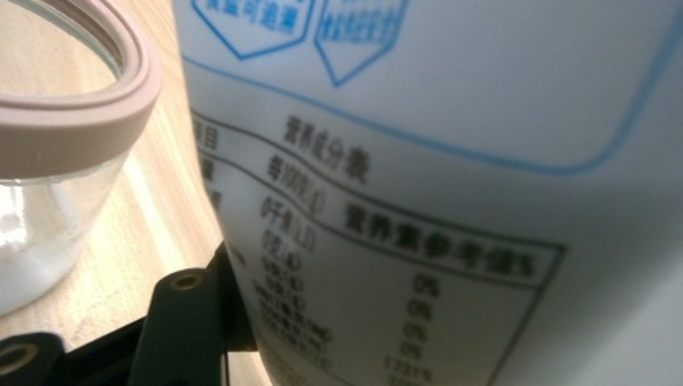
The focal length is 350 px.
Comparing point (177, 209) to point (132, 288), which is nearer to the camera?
point (132, 288)

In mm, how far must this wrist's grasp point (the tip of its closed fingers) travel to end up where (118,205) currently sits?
127

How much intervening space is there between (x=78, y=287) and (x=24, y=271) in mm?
32

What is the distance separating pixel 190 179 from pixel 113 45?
0.114 metres

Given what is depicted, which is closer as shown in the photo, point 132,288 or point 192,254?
point 132,288

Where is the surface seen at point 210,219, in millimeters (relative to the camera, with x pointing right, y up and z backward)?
(-73, -15, -197)

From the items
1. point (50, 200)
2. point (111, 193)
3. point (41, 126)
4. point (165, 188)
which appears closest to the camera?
point (41, 126)

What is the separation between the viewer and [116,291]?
14.2 centimetres

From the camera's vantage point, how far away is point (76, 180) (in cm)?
8.9

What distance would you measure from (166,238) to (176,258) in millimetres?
11

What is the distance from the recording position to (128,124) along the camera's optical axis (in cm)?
8.6

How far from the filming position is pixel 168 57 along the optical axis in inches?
10.70

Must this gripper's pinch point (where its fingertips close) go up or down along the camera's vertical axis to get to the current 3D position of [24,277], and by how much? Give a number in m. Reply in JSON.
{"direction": "down", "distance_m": 0.020}

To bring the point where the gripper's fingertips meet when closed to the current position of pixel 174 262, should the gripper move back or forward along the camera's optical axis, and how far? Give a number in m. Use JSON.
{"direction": "forward", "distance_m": 0.054}

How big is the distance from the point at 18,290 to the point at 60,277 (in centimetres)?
1.6

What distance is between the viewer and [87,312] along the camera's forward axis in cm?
13.1

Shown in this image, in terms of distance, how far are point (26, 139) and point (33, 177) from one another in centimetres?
1.2

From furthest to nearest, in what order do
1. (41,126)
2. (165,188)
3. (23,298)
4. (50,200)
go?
1. (165,188)
2. (23,298)
3. (50,200)
4. (41,126)

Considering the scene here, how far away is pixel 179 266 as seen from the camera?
16.6cm

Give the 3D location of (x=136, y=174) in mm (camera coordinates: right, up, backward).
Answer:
(-109, 10, -185)

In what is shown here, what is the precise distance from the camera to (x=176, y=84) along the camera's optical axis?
0.256 metres

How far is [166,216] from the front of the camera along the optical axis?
0.590ft

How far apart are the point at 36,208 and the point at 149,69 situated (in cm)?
4.6

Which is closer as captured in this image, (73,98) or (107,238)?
(73,98)

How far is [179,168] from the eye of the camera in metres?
0.207

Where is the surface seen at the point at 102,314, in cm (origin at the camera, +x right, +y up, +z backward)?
(-9.2, -4.7, -13.3)

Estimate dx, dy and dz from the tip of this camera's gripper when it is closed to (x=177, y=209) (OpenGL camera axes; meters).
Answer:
(-0.096, -0.003, -0.074)
